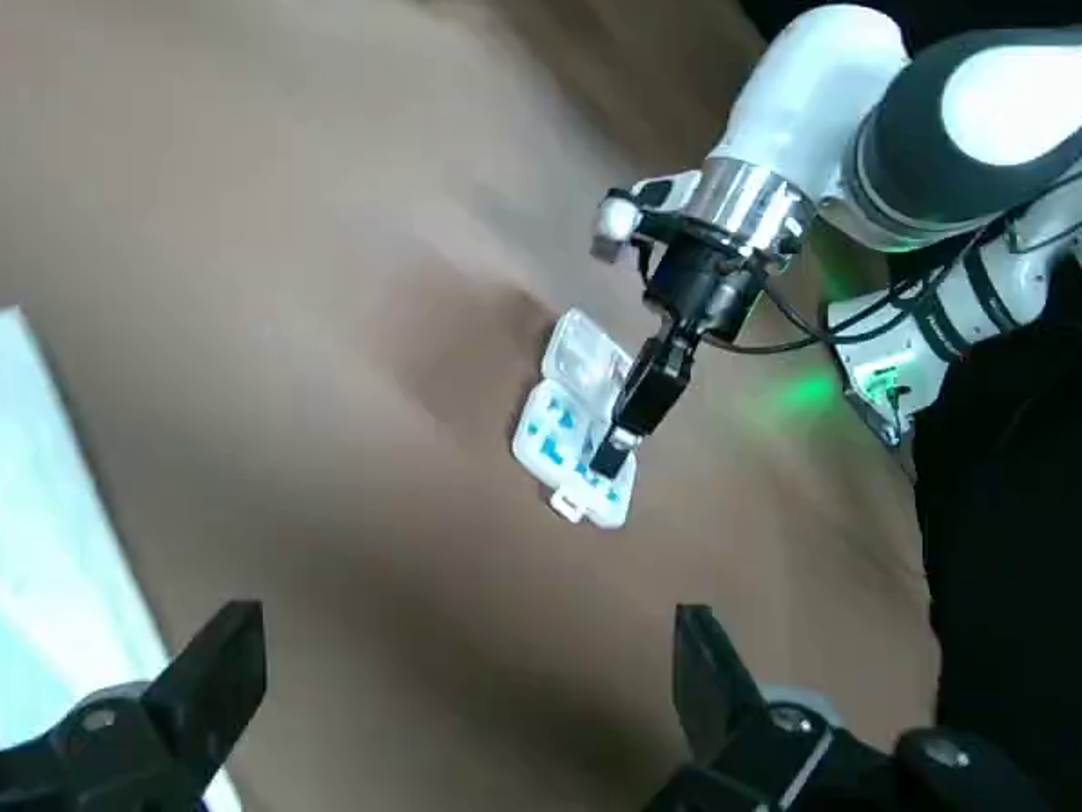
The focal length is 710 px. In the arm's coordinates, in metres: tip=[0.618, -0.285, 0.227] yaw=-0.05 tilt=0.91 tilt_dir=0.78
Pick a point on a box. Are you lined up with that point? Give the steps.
Box: at (573, 434)
Where the gripper would land if it went straight down: (168, 684)
Gap right in the image ≈ 0.247 m
Gap up in the image ≈ 0.189 m
Image right, in the arm's axes = (cos(yaw), sin(yaw)) = (cos(-0.05), sin(-0.05)) = (0.999, -0.050)
Image up, in the arm's axes = (-sin(yaw), cos(yaw)) = (0.050, 0.999)
Move = gap right × image right + gap up × image up = 0.247 × (0.999, -0.050) + 0.189 × (0.050, 0.999) = (0.256, 0.176) m
Target = tip + move = (0.618, -0.285) + (0.256, 0.176) = (0.874, -0.109) m
Length of the move = √(0.256² + 0.176²) = 0.311 m
Lined up (within 0.02 m)? 0.311 ≥ 0.02, so no
